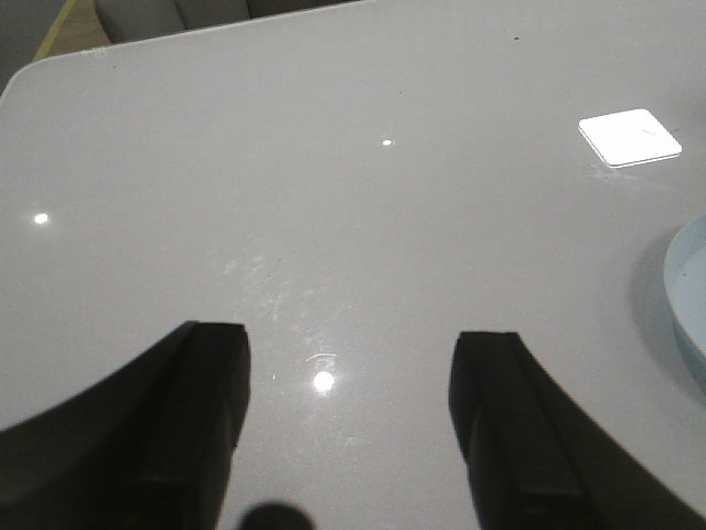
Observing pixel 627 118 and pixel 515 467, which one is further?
pixel 627 118

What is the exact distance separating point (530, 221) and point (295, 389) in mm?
222

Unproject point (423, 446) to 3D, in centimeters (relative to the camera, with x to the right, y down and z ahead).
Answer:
(4.0, 11.9, 31.4)

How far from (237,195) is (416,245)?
174mm

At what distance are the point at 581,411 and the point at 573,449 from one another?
0.01 metres

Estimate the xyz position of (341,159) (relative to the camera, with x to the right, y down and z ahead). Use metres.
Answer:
(-0.012, -0.076, 0.510)

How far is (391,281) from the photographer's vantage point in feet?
1.32

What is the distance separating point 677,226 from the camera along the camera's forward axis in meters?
0.41

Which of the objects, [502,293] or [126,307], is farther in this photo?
[126,307]

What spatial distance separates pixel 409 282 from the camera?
1.307 feet

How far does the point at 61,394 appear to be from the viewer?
0.37 m

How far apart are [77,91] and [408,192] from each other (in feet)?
1.49

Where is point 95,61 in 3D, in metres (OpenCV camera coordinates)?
(-0.338, -0.234, 0.714)

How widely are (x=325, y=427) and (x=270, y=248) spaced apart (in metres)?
0.16

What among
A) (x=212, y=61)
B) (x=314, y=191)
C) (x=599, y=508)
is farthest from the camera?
(x=212, y=61)

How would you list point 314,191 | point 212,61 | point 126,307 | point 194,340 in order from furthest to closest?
point 212,61
point 314,191
point 126,307
point 194,340

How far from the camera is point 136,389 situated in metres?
0.08

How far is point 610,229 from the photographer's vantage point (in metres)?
0.41

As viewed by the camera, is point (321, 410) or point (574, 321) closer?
point (321, 410)

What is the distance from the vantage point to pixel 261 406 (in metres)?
0.34

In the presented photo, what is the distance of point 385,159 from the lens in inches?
19.77

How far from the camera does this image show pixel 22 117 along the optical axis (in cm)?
63.4

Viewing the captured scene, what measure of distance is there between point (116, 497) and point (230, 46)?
2.300 feet
